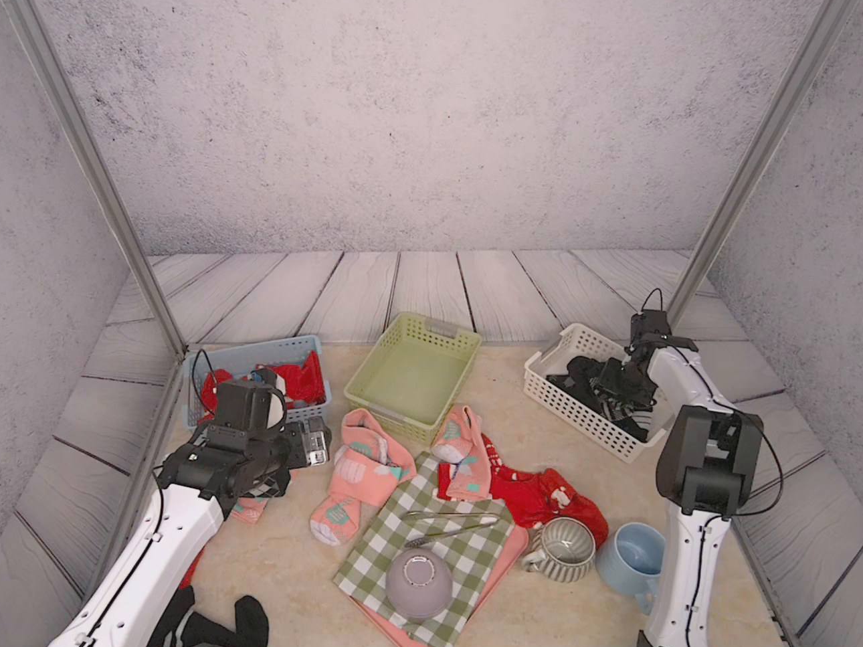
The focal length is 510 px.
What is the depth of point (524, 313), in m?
1.207
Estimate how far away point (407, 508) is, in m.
0.941
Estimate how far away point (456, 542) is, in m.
0.907
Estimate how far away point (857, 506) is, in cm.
74.2
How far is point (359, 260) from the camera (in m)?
1.102
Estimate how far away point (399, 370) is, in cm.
119.7
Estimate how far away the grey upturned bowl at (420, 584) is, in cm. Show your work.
Real size ≈ 11.5 cm
Opposite edges: (385, 584), (454, 584)
Apparent size = 454 - 385 = 69 px
Depth = focal length × real size / apparent size = 510 × 11.5 / 69 = 85.0 cm
